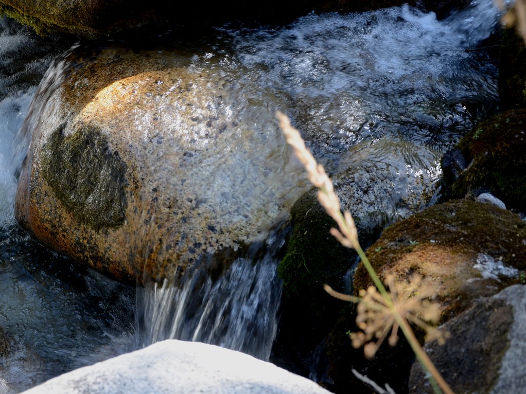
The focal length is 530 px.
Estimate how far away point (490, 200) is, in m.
2.840
